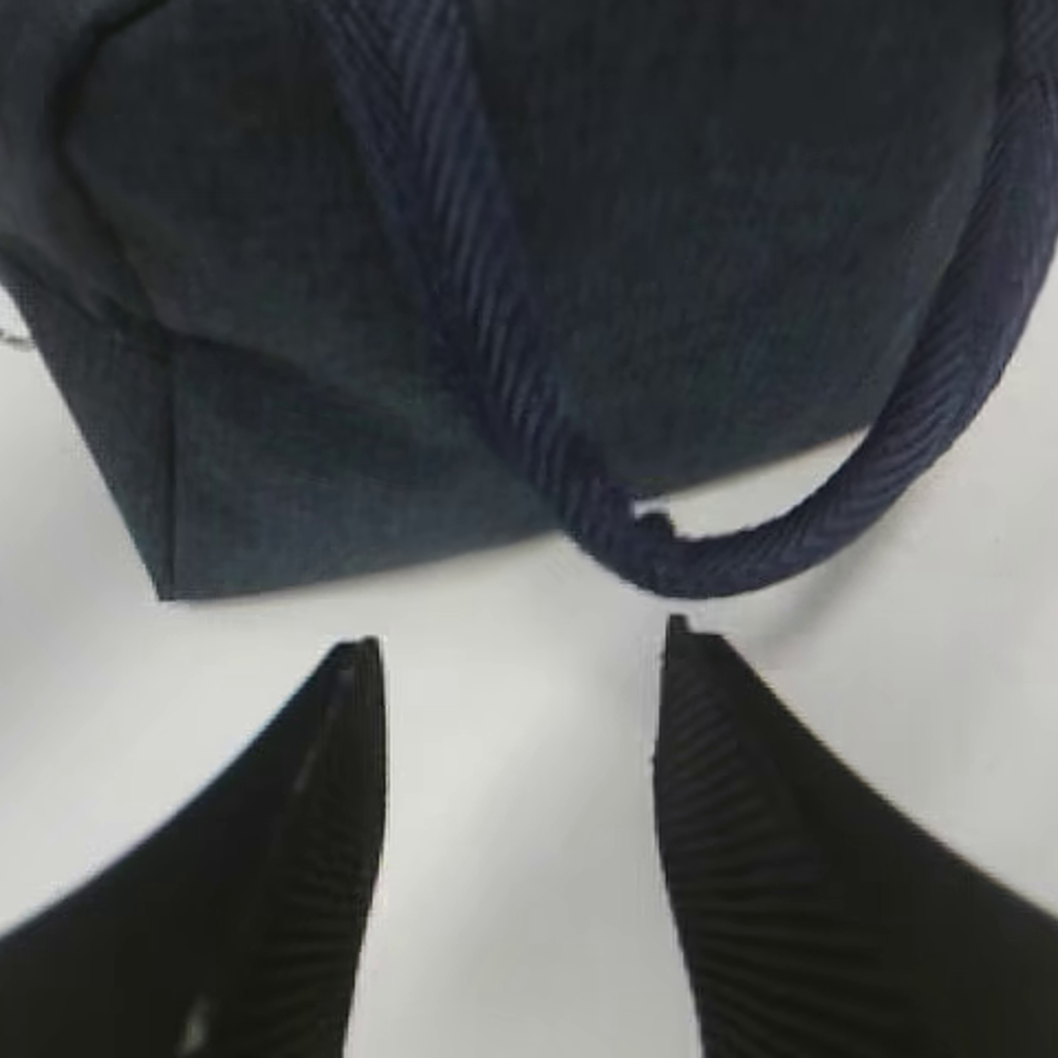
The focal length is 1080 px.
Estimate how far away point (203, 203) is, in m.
0.149
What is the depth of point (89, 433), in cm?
22.6
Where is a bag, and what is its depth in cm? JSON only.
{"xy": [364, 274], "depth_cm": 16.3}
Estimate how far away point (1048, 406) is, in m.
0.324
